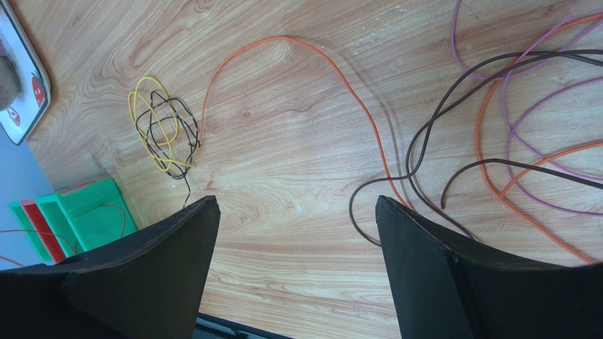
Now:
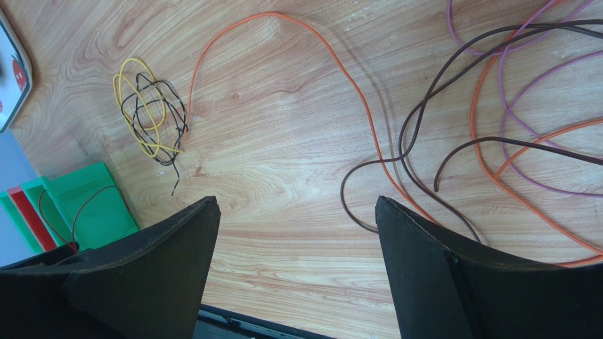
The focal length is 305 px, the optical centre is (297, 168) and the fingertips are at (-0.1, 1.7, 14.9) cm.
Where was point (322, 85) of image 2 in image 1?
[331, 105]
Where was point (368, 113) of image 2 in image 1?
[376, 132]
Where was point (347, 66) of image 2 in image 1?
[356, 87]
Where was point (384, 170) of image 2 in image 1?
[391, 187]
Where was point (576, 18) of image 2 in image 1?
[575, 47]
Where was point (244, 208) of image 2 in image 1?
[254, 222]
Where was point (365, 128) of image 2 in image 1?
[373, 147]
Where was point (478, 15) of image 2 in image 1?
[481, 42]
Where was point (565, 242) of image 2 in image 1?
[572, 259]
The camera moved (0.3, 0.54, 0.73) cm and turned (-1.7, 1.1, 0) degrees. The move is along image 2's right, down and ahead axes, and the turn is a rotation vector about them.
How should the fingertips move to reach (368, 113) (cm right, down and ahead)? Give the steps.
In image 1: (376, 132)
Lens distortion: small
With the camera's turn undone = (376, 132) rotated by (1.7, -1.1, 0) degrees = (370, 123)
Disparity in y = 123 − 113 = 10 px
Pixels from centre = 123 − 168 = -45 px
Depth = (focal length × move down − pixels from centre × move ahead) ÷ disparity = (305 × 0.54 − (-45) × 0.73) ÷ 10 = (164.7 − (-32.85)) ÷ 10 = 197.55 ÷ 10 = 19.8 cm
Right of the camera = (x − centre x) × depth ÷ focal length = (368 − 297) × 19.8 ÷ 305 = 4.6 cm
Down from the camera = (y − centre y) × depth ÷ focal length = (113 − 168) × 19.8 ÷ 305 = -3.6 cm
From the fingertips = (right, down, depth) − fingertips = (4.6, -3.6, 19.8) − (-0.1, 1.7, 14.9) = (4.7, -5.3, 4.9) cm
Between the fingers? no
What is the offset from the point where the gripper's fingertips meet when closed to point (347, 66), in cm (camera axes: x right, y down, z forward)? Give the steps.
In image 1: (356, 87)
Lens distortion: small
With the camera's turn undone = (356, 87) rotated by (1.7, -1.1, 0) degrees = (350, 78)
Disparity in y = 78 − 66 = 12 px
Pixels from centre = 78 − 168 = -90 px
Depth = (focal length × move down − pixels from centre × move ahead) ÷ disparity = (305 × 0.54 − (-90) × 0.73) ÷ 12 = (164.7 − (-65.7)) ÷ 12 = 230.4 ÷ 12 = 19.2 cm
Right of the camera = (x − centre x) × depth ÷ focal length = (347 − 297) × 19.2 ÷ 305 = 3.1 cm
Down from the camera = (y − centre y) × depth ÷ focal length = (66 − 168) × 19.2 ÷ 305 = -6.4 cm
From the fingertips = (right, down, depth) − fingertips = (3.1, -6.4, 19.2) − (-0.1, 1.7, 14.9) = (3.2, -8.1, 4.3) cm
Between the fingers? no
